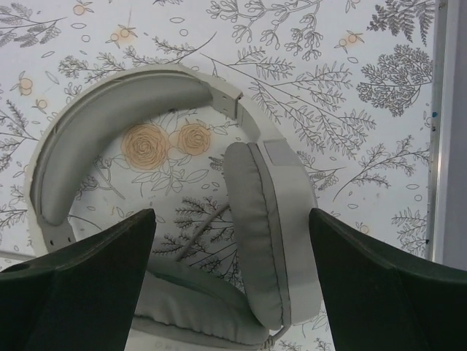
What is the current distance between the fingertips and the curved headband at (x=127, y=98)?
11.9cm
